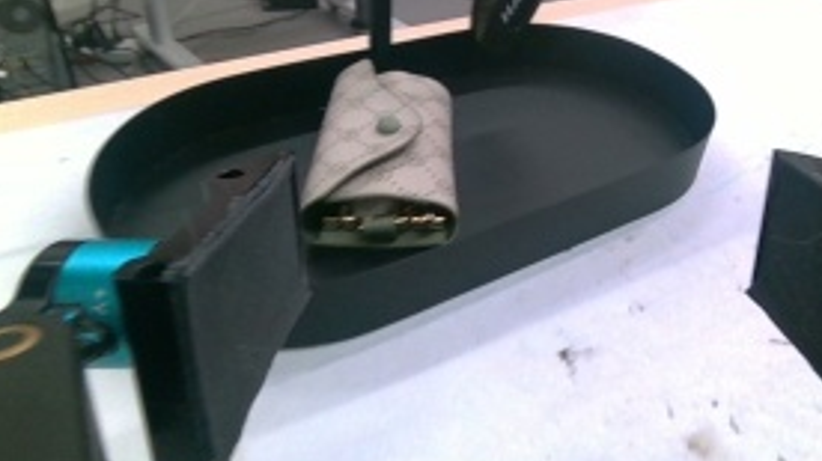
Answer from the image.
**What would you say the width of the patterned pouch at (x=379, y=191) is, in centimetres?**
Approximately 5.7 centimetres.

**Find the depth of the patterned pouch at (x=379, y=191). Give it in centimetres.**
25.0 centimetres or so.

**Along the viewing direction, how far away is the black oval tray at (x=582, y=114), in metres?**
0.371 metres, roughly.

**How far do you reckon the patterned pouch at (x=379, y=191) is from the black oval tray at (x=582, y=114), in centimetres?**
It's about 16.1 centimetres.

